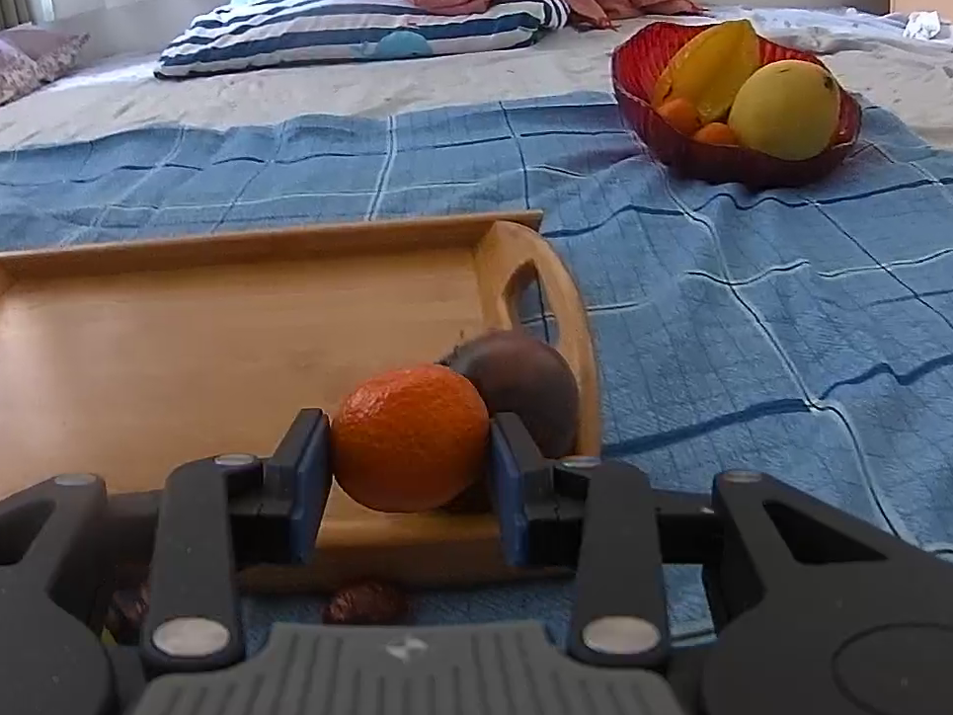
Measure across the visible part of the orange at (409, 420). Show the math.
Real span: about 2.8 cm
Edges: (409, 367), (409, 512)
Span in the image = 512 - 367 = 145 px
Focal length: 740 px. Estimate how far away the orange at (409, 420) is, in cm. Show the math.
Distance from the camera = focal length * real span / span in the image = 740 * 2.8 / 145 = 14.3 cm
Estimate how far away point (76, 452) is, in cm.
27.3
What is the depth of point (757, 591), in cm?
6.4
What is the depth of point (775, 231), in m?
0.40
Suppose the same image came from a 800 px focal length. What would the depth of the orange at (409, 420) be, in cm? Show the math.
Distance from the camera = focal length * real span / span in the image = 800 * 2.8 / 145 = 15.4 cm
